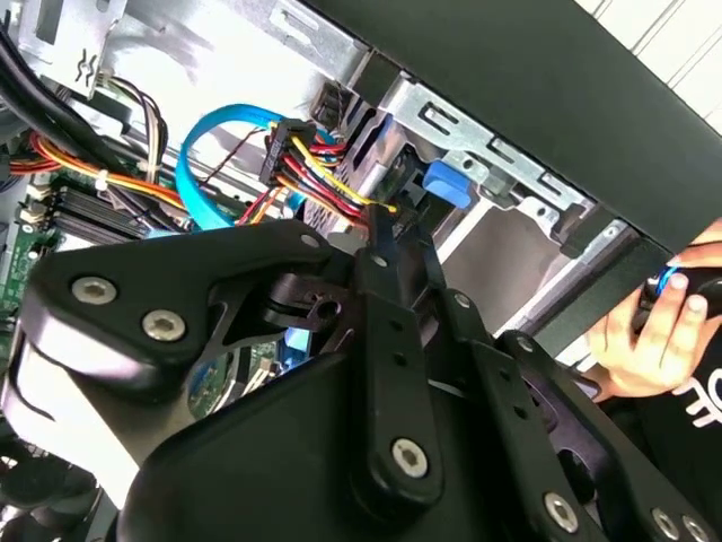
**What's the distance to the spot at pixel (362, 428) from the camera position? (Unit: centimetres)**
6.8

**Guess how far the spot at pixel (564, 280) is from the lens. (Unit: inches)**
6.7

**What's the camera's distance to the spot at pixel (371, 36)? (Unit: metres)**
0.112

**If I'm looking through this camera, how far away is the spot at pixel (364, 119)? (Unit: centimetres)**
21.1

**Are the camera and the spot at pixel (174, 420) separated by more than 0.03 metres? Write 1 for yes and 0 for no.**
1

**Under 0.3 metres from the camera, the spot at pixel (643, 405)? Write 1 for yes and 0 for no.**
0

